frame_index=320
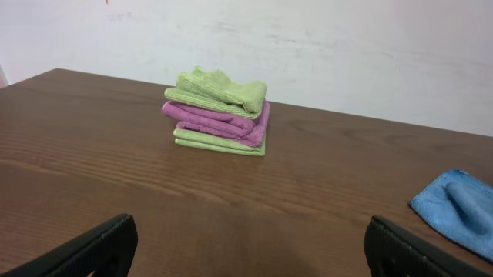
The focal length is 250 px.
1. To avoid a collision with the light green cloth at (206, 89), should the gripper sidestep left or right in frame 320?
right
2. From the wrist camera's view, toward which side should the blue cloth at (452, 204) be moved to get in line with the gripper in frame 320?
left
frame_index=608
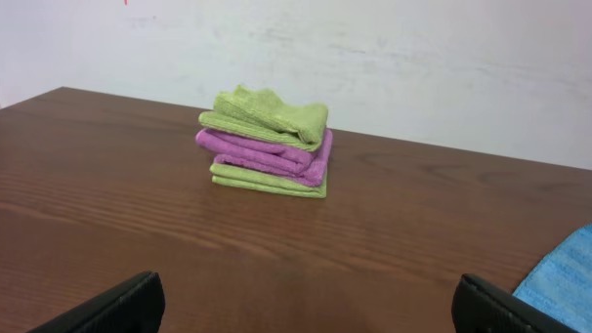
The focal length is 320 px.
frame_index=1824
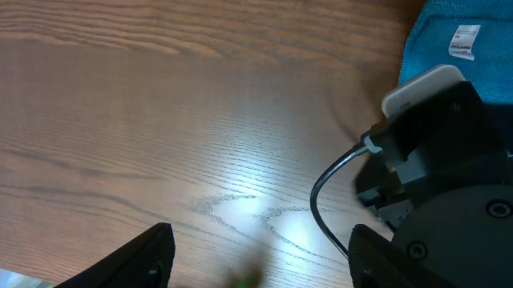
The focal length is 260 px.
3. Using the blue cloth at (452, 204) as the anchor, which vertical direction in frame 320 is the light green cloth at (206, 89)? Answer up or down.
up
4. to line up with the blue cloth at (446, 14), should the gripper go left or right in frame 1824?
right
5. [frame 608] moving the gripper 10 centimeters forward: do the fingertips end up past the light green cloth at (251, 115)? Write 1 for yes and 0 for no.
0
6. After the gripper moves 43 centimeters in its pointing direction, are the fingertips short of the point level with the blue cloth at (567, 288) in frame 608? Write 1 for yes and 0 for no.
0
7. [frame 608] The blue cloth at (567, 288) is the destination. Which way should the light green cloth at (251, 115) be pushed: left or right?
right
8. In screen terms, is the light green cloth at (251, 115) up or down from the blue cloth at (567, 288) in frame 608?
up
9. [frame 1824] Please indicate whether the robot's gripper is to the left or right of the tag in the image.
left
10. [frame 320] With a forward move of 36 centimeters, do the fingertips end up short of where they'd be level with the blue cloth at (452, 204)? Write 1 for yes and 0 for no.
0
